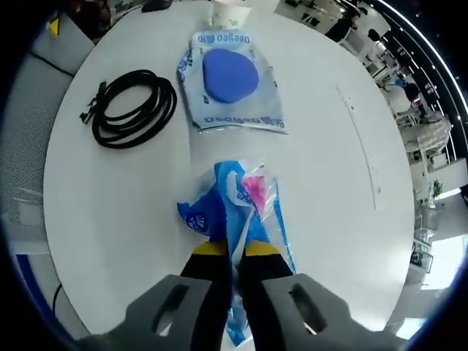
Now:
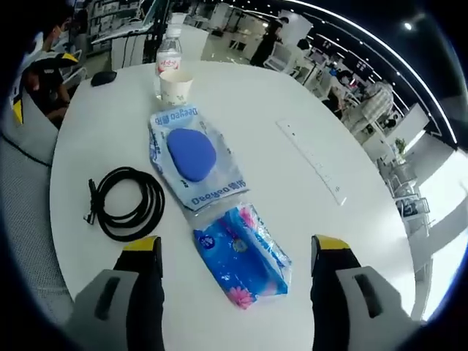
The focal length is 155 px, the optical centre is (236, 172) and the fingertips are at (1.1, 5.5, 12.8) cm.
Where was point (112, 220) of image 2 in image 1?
[107, 121]
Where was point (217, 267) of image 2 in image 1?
[193, 212]
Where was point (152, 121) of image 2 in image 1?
[194, 38]
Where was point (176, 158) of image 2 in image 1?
[208, 74]
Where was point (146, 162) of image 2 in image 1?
[172, 72]
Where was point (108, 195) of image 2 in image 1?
[115, 98]
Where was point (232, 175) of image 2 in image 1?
[270, 110]
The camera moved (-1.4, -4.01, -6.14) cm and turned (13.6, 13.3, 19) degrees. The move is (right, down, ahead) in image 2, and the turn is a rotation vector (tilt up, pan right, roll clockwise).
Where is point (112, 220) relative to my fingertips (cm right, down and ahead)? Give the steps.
Same point in image 1: (107, 121)
Lens distortion: too large to triangulate
Depth by eye: about 15.1 cm
Right of the camera: about -16.5 cm
Down from the camera: about 6.4 cm
From the fingertips = (right, down, depth) - fingertips = (-16.5, 6.4, 15.1) - (1.1, 5.5, 12.8) = (-17.6, 0.9, 2.3) cm
Is that point where the fingertips would close? no
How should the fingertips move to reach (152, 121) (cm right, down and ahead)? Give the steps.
Same point in image 1: (194, 38)
Lens distortion: too large to triangulate
Depth by eye: about 25.3 cm
Right of the camera: about -16.0 cm
Down from the camera: about -9.7 cm
From the fingertips = (right, down, depth) - fingertips = (-16.0, -9.7, 25.3) - (1.1, 5.5, 12.8) = (-17.1, -15.2, 12.5) cm
Is that point where the fingertips would close? no
